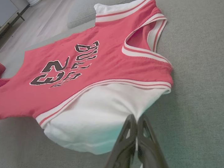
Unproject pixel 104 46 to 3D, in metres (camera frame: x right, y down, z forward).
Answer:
(-0.013, -0.077, 0.334)

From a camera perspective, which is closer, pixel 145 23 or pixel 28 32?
pixel 145 23

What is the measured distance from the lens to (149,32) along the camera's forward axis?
29.9 cm

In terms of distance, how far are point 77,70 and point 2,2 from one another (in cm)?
295.7

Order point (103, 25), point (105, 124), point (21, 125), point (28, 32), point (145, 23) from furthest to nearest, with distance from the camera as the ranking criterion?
point (28, 32), point (103, 25), point (21, 125), point (145, 23), point (105, 124)

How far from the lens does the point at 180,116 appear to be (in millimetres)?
187

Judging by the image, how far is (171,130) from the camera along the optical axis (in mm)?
183

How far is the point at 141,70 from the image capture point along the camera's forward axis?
0.670 ft

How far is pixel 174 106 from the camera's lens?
0.646 ft

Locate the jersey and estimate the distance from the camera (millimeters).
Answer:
[76, 63], 345 millimeters

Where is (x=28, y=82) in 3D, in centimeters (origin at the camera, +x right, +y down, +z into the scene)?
(-18.6, -0.1, 37.1)

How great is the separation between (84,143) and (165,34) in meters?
0.24

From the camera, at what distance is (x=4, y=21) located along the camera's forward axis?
2.55 m

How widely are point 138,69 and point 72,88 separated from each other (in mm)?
116

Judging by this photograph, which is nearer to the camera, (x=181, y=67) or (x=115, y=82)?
(x=115, y=82)

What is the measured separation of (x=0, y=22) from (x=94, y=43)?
8.947 feet

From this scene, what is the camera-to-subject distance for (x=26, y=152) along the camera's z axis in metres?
0.29

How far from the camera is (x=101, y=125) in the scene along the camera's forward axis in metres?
0.14
